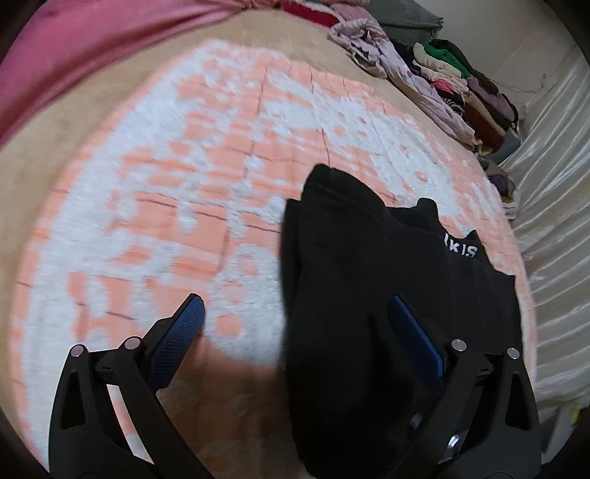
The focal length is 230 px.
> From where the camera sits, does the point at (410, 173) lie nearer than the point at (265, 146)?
No
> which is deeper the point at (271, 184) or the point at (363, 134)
The point at (363, 134)
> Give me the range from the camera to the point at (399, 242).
160 mm
